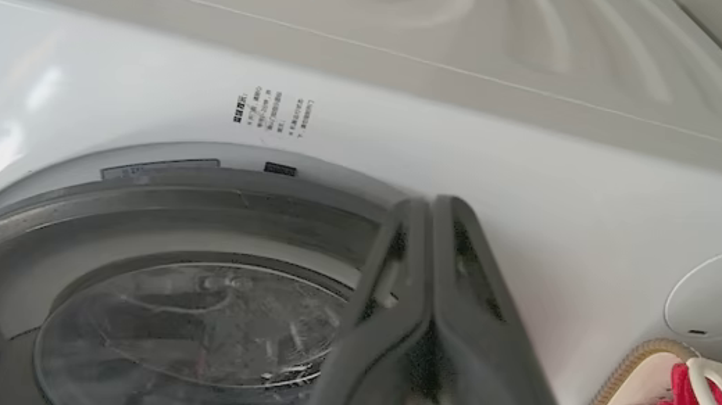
[request] How far from the surface at <63, 33> is the surface at <213, 355> (m)?
[reply] Roughly 0.327 m
[request] distance from camera to the surface at <213, 355> (m)?
[reply] Roughly 0.621 m
[request] What depth would a depth sensor at the camera report for the surface at <63, 33> (m)?
[reply] Roughly 0.392 m
[request] Need depth of the surface at <93, 47> from the camera. In m, please.
[reply] Roughly 0.397 m
[request] What's the distance to the surface at <257, 39> from the camera position (m)?
[reply] Roughly 0.413 m
[request] Camera-to-surface at <665, 156> range (m)?
[reply] Roughly 0.452 m
[request] Can you tell how far the surface at <142, 65> is from the camera (m)?
[reply] Roughly 0.404 m
[request] Are the camera and the surface at <88, 45> less than 0.19 m apart? (Y/N)
[reply] N
